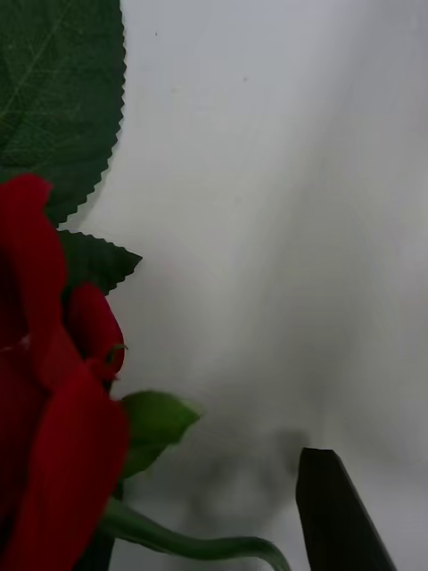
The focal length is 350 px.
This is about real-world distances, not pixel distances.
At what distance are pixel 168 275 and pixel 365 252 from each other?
0.058 meters

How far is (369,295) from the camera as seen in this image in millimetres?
105

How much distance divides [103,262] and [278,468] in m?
0.081

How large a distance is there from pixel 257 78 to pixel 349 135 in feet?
0.101

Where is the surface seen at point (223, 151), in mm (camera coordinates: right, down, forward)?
(3, -38, 98)

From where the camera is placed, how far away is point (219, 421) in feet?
0.344

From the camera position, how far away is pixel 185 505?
0.349ft

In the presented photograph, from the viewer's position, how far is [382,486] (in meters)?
0.110

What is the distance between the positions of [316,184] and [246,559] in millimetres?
105

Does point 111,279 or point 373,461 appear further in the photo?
point 373,461

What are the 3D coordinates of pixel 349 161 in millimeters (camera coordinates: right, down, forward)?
(40, -36, 101)

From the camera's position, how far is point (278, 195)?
100 millimetres

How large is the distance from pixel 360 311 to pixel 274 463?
54 millimetres

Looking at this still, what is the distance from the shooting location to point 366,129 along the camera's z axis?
3.95 inches

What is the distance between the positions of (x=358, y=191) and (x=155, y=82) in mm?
65

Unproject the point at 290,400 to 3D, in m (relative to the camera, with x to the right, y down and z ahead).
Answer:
(0.024, 0.035, 0.106)

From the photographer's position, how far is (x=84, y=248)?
0.264ft

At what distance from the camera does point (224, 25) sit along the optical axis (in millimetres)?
95

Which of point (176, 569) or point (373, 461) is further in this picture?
point (373, 461)

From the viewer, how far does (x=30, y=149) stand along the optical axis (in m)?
0.075
